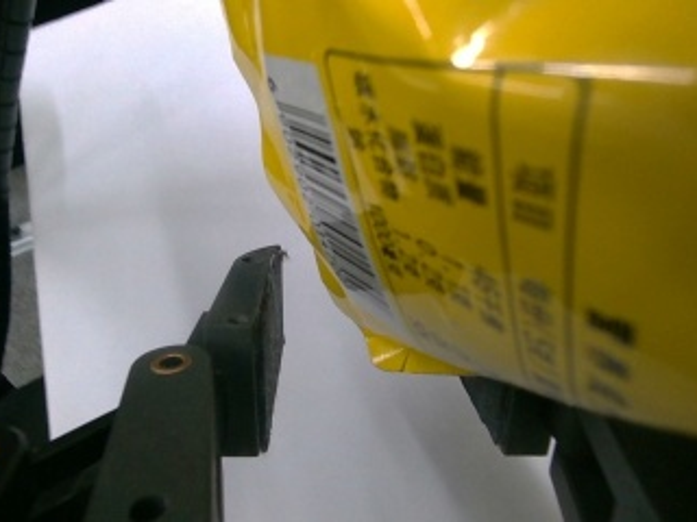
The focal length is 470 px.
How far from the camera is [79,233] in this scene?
0.698 feet

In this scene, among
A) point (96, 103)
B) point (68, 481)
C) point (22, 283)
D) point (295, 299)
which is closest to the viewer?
point (68, 481)

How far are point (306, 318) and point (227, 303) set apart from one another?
0.298 ft

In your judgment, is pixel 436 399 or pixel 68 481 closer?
pixel 68 481

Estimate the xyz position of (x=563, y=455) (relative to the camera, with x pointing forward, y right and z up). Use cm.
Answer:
(7.2, 3.2, -2.9)

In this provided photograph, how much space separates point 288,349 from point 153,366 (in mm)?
98

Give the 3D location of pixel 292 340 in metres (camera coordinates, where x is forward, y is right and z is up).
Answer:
(0.168, -0.020, -0.028)

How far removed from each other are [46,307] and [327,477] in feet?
0.452

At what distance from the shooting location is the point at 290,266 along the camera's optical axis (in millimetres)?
187

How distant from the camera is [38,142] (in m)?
0.258

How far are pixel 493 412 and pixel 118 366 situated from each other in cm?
14.1

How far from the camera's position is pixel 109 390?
0.542 ft

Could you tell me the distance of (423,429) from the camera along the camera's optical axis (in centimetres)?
14.4

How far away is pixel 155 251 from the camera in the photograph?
7.92 inches

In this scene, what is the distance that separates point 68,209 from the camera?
0.731 feet

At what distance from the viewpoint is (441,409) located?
147 millimetres

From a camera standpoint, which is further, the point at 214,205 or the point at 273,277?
the point at 214,205

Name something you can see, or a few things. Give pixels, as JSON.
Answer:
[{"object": "pouch", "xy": [545, 183]}]
